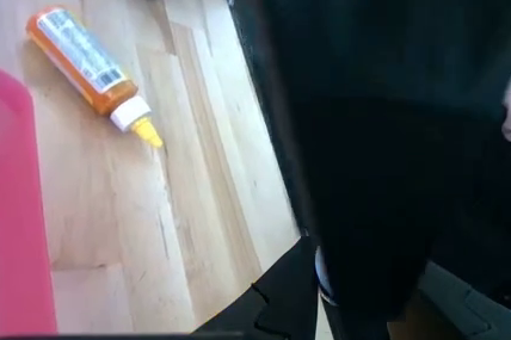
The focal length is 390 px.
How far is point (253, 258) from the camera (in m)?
0.352
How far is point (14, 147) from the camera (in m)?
0.204
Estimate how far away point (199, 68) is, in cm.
40.6
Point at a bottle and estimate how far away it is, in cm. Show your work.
Pixel: (60, 35)
Edges: (82, 94), (116, 63)
Span in the image = sqrt((116 - 82)^2 + (94 - 63)^2) = 46 px
Physical span ≈ 3.3 cm
Distance = focal length * physical span / span in the image = 390 * 3.3 / 46 = 28.0 cm
